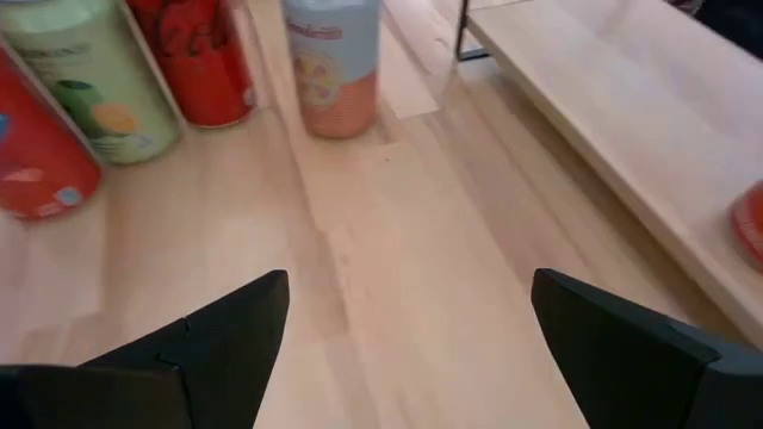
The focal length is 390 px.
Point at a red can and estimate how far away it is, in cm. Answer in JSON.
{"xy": [186, 25], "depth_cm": 24.9}
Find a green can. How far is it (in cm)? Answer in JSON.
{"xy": [69, 35], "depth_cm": 21.6}
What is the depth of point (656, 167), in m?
0.25
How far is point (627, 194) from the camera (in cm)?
24.0
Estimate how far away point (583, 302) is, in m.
0.08
